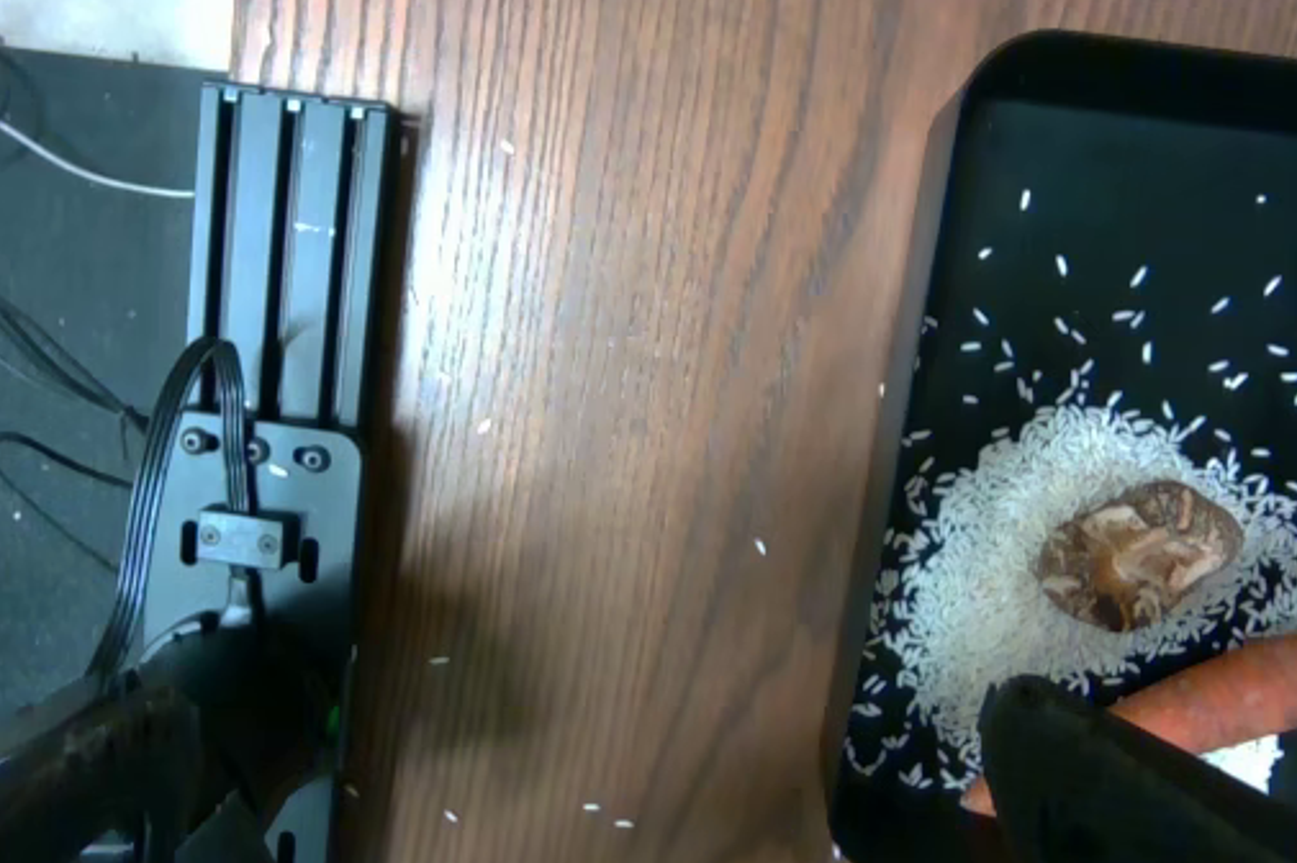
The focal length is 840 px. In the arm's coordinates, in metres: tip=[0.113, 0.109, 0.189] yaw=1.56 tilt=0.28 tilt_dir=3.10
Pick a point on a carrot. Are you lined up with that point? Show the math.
Carrot: pixel (1280, 684)
Going straight down, the gripper lands at: (586, 425)
Gap right in the image ~ 0.234 m
Gap up in the image ~ -0.081 m
Image right, in the arm's axes = (cos(yaw), sin(yaw)) = (cos(1.56), sin(1.56)) = (0.011, 1.000)
Image up, in the arm's axes = (-sin(yaw), cos(yaw)) = (-1.000, 0.011)
Move = gap right * image right + gap up * image up = 0.234 * (0.011, 1.000) + (-0.081) * (-1.000, 0.011) = (0.084, 0.233) m
New position = tip + move = (0.113, 0.109) + (0.084, 0.233) = (0.197, 0.342) m
Length of the move = sqrt(0.084**2 + 0.233**2) = 0.248 m
Lined up (within 0.02 m)? 0.248 >= 0.02, so no
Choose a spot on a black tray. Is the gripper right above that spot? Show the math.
Black tray: pixel (1210, 163)
Going straight down, the gripper lands at: (586, 425)
Gap right in the image ~ 0.205 m
Gap up in the image ~ 0.090 m
Image right, in the arm's axes = (cos(yaw), sin(yaw)) = (cos(1.56), sin(1.56)) = (0.011, 1.000)
Image up, in the arm's axes = (-sin(yaw), cos(yaw)) = (-1.000, 0.011)
Move = gap right * image right + gap up * image up = 0.205 * (0.011, 1.000) + 0.090 * (-1.000, 0.011) = (-0.088, 0.206) m
New position = tip + move = (0.113, 0.109) + (-0.088, 0.206) = (0.025, 0.315) m
Length of the move = sqrt((-0.088)**2 + 0.206**2) = 0.224 m
Lined up (within 0.02 m)? 0.224 >= 0.02, so no
